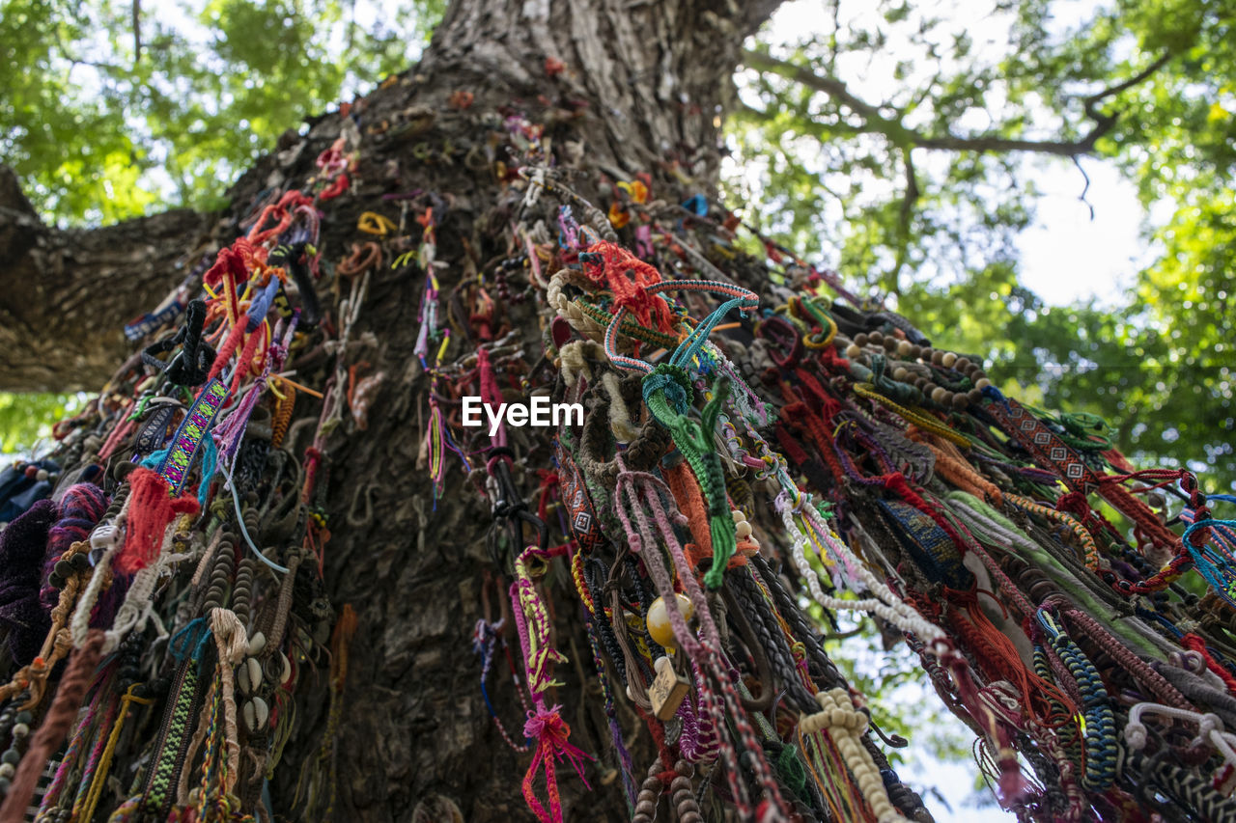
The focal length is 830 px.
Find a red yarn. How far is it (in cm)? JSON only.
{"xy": [149, 519], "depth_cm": 42.3}
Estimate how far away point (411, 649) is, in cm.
59.3
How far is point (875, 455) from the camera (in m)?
0.581
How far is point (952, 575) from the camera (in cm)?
50.8
